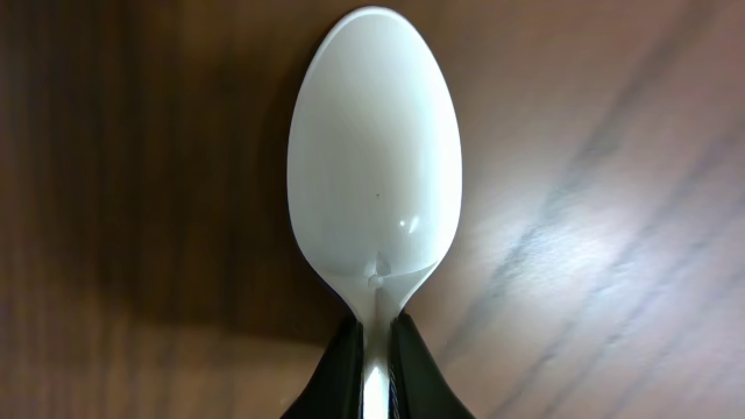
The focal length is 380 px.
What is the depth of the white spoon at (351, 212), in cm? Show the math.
Real size ≈ 3.7 cm
Edges: (290, 212), (459, 212)
Apparent size = 459 − 290 = 169 px
Distance from the camera = focal length × real size / apparent size = 380 × 3.7 / 169 = 8.3 cm
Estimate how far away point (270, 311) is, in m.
0.10
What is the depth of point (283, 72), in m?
0.08
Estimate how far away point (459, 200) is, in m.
0.08
